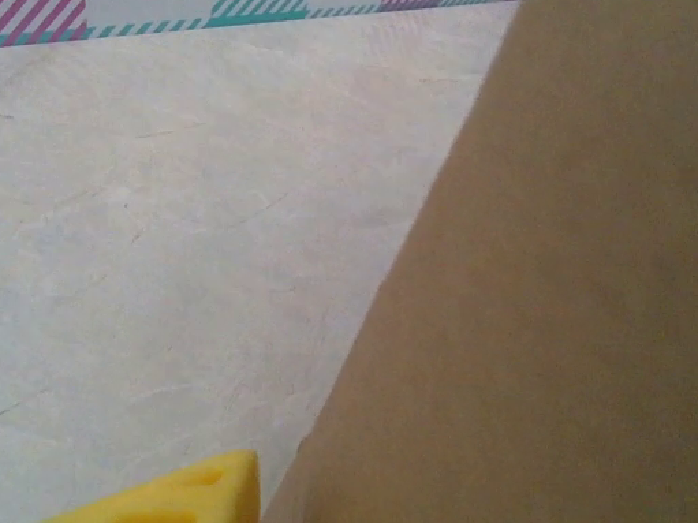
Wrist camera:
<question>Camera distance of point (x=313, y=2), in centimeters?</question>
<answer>42.9 centimeters.</answer>
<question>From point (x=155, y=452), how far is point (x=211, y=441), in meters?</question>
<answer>Roughly 0.017 meters in a straight line.</answer>
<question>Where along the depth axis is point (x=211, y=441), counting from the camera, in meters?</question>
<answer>I'd say 0.163 meters.</answer>
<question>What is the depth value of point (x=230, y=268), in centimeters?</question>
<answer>Maybe 21.3 centimeters.</answer>
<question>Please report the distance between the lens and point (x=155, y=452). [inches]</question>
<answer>I'd say 6.1 inches.</answer>
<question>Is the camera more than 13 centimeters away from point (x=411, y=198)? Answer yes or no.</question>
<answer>yes</answer>
